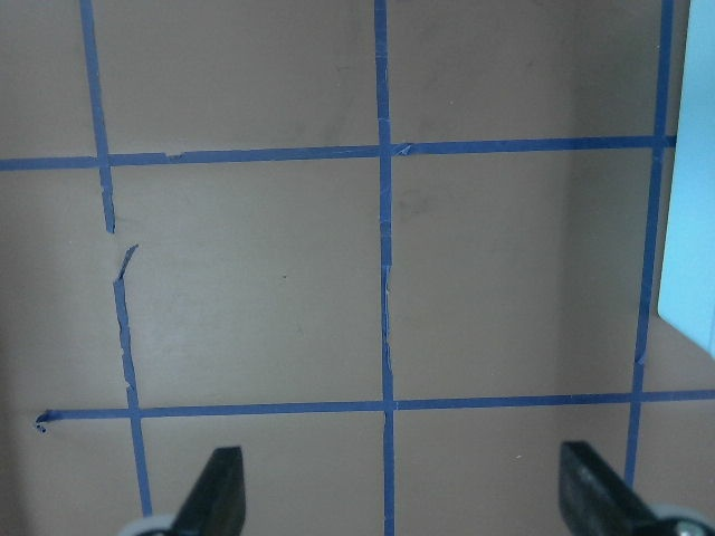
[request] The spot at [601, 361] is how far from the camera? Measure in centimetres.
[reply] 49.8 cm
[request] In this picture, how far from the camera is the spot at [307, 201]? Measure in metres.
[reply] 0.463 m
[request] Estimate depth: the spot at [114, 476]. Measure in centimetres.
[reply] 52.1 cm
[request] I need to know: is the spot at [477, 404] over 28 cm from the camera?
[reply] Yep
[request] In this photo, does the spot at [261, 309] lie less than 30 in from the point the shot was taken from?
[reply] Yep
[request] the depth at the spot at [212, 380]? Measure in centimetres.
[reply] 49.9 cm
